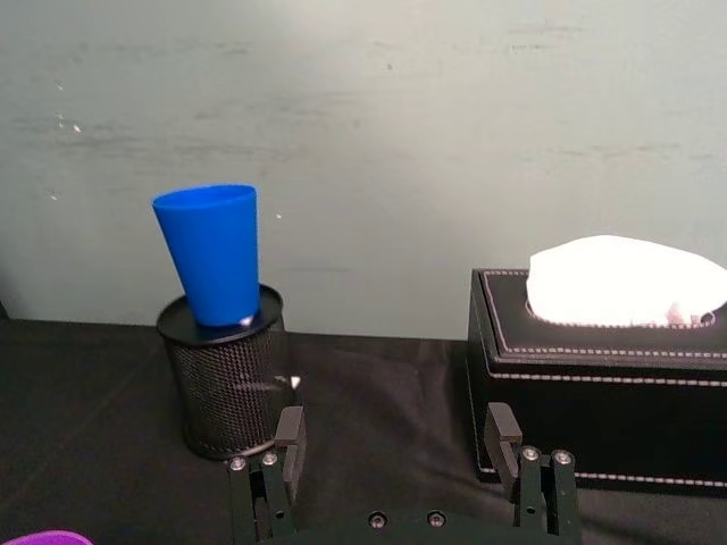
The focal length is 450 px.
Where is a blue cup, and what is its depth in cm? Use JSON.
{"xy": [215, 252], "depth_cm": 26.4}
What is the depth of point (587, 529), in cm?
25.3
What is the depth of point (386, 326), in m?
0.75
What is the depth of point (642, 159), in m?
0.57
